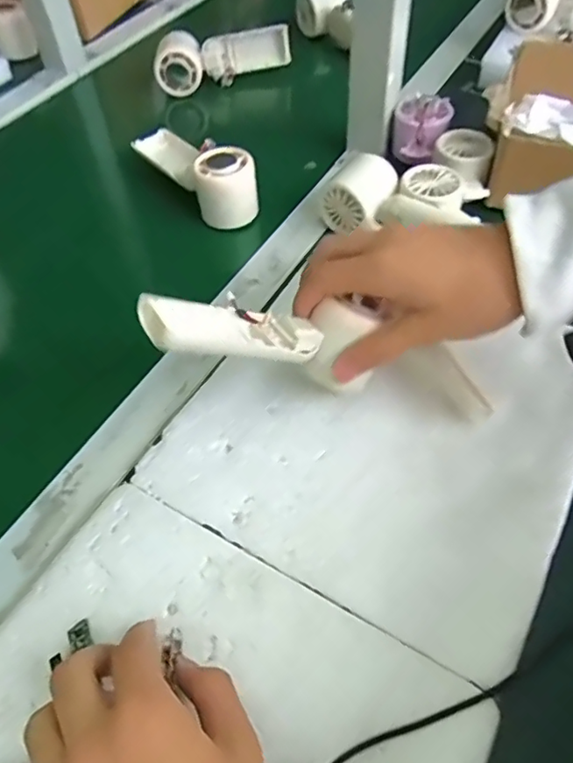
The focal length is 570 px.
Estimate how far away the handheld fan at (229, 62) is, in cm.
70.7
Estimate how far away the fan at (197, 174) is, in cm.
55.9
